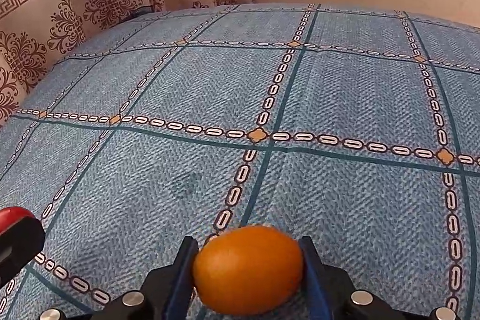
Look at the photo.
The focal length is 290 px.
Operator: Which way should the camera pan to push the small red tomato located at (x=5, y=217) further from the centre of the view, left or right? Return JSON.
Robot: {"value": "right"}
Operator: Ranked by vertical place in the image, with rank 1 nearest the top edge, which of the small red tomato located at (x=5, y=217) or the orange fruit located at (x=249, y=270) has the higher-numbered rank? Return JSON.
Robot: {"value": "the orange fruit"}
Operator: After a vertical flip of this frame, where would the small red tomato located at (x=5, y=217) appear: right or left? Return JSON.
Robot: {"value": "left"}
